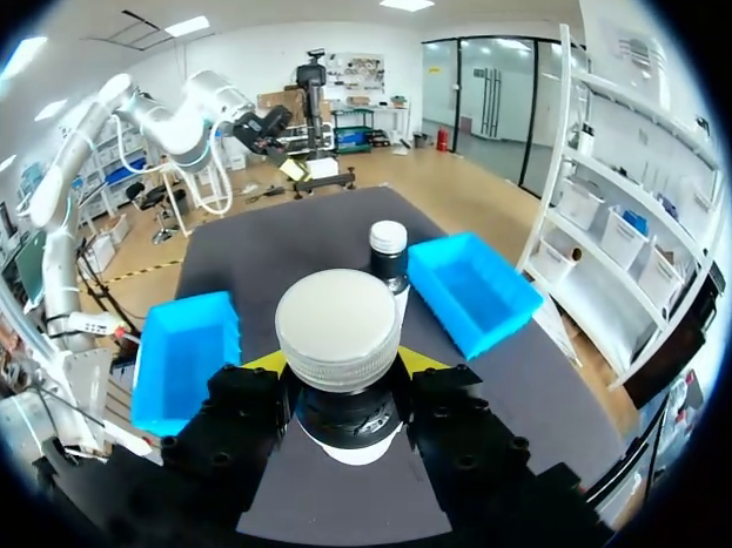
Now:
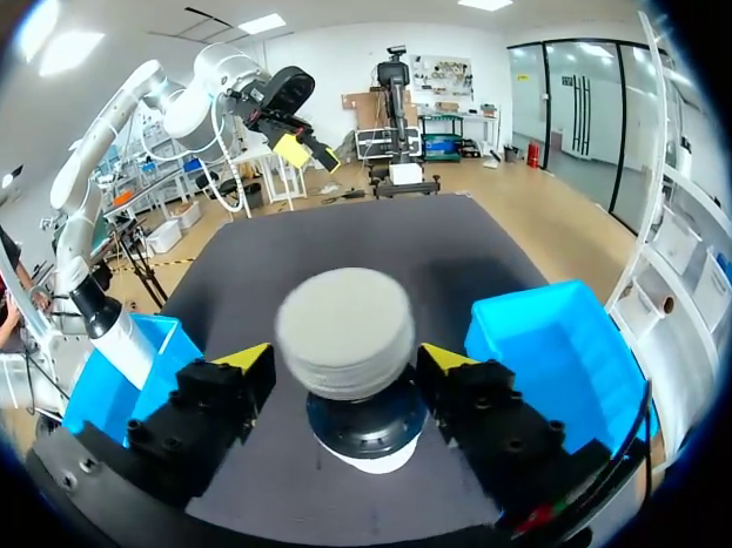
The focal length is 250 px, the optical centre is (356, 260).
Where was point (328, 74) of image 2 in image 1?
[245, 73]
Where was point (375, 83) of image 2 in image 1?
[291, 84]
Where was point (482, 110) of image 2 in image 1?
[392, 102]
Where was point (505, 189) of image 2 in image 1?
[416, 174]
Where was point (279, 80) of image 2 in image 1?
[273, 117]
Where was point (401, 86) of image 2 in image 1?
[318, 87]
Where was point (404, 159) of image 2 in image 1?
[320, 154]
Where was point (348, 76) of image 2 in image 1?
[263, 76]
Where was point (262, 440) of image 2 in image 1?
hidden
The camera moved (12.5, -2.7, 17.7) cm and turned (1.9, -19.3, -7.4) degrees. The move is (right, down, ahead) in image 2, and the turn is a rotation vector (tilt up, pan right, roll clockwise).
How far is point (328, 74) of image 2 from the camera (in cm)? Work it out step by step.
Same point in image 1: (245, 73)
Lens distortion: too large to triangulate
Estimated depth ~ 326.9 cm
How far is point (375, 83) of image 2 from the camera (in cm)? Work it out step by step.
Same point in image 1: (291, 84)
Lens distortion: too large to triangulate
Estimated depth ~ 338.1 cm
